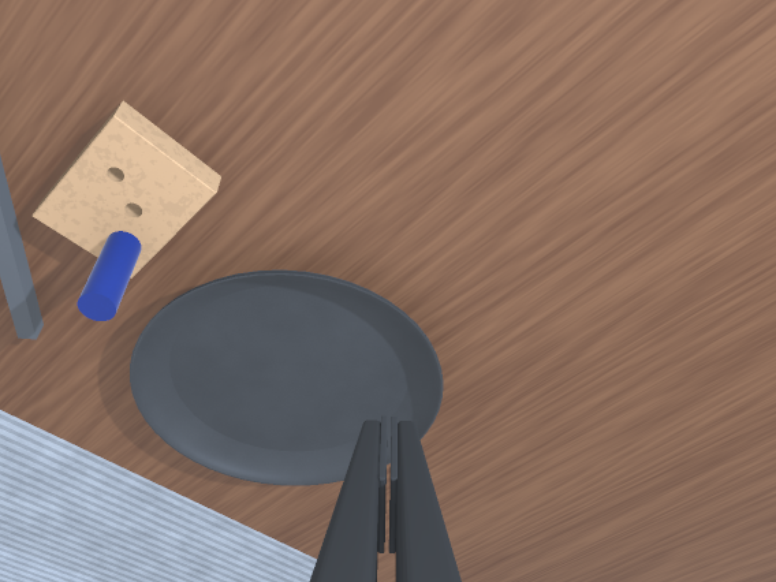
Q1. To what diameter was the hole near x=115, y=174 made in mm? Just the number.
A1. 7

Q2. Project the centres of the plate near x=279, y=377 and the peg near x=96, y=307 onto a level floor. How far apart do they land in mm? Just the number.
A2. 124

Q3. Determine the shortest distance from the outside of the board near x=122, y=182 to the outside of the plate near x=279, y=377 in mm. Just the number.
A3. 21

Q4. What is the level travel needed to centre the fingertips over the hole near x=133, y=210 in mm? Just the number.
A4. 128

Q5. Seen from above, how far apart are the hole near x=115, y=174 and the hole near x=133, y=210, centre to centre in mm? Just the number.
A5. 19

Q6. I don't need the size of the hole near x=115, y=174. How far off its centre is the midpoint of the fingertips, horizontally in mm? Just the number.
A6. 123

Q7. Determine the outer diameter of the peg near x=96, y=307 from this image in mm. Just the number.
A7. 16

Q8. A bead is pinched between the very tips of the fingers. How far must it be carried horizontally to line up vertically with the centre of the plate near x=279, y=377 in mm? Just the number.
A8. 197

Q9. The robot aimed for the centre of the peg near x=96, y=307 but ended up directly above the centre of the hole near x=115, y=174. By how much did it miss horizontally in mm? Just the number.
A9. 38

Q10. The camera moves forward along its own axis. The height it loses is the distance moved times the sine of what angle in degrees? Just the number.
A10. 51

